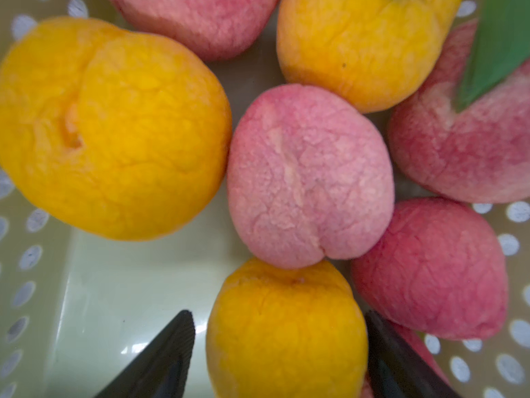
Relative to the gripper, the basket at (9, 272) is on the left.
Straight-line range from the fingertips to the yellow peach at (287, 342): 2.8 cm.
